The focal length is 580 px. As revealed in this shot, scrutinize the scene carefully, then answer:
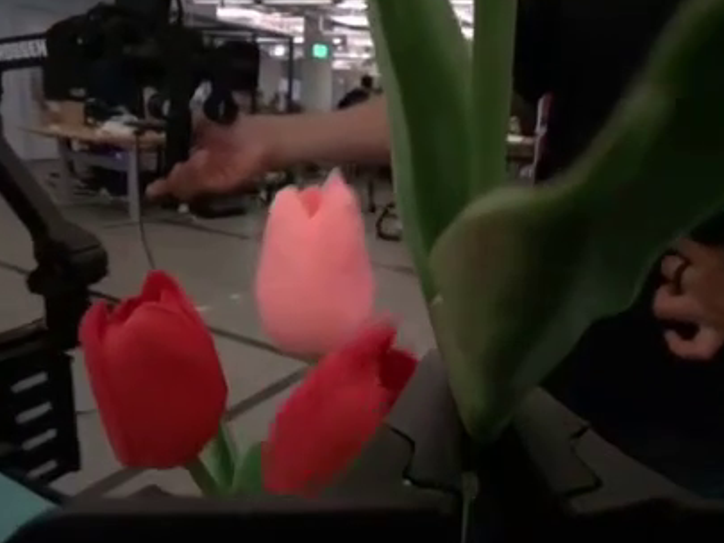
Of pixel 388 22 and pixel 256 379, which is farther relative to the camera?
pixel 256 379

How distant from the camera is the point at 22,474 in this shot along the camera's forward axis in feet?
1.951

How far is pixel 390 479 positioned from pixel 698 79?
0.048 meters

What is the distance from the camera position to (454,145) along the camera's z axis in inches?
3.06

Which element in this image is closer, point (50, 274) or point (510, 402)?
point (510, 402)

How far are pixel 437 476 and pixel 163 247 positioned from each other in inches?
187.54

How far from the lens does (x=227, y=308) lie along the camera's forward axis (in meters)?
3.490

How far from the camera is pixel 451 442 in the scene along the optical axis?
0.227 feet

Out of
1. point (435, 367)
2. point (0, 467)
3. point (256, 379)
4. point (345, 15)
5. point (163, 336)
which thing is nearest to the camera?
point (435, 367)

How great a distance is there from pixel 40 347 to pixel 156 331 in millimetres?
801

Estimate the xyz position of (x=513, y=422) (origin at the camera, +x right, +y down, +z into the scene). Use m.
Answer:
(0.020, 0.020, 0.076)

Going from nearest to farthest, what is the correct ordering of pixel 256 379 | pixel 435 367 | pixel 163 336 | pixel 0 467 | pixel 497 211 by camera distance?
pixel 497 211 < pixel 435 367 < pixel 163 336 < pixel 0 467 < pixel 256 379

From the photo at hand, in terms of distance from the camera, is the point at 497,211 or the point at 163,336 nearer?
the point at 497,211

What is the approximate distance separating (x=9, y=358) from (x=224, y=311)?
263.7cm

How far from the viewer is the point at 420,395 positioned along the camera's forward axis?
84 mm

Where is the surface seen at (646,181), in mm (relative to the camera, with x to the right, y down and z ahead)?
(27, -9, 53)

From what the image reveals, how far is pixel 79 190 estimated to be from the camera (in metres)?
5.555

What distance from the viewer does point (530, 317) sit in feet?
0.207

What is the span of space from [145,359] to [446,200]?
0.102 metres

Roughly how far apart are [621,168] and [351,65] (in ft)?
17.068

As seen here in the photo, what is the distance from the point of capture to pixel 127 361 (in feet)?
0.492

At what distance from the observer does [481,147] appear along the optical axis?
0.255 feet

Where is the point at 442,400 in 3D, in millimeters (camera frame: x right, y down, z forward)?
(12, 18, 81)
